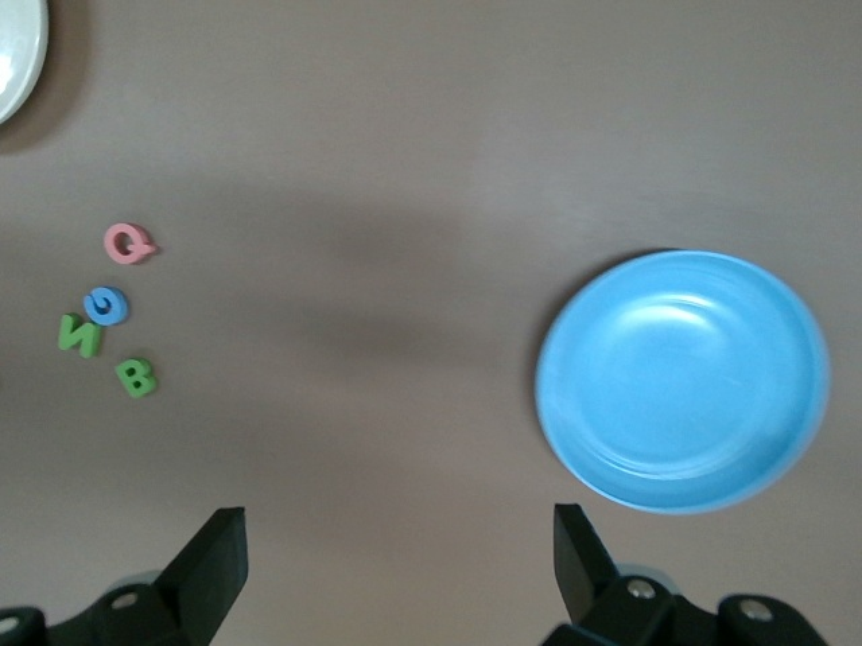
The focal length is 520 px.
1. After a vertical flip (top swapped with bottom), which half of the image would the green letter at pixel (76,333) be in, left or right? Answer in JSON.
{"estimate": "left"}
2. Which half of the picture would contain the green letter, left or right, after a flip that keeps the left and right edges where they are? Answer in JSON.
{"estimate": "left"}
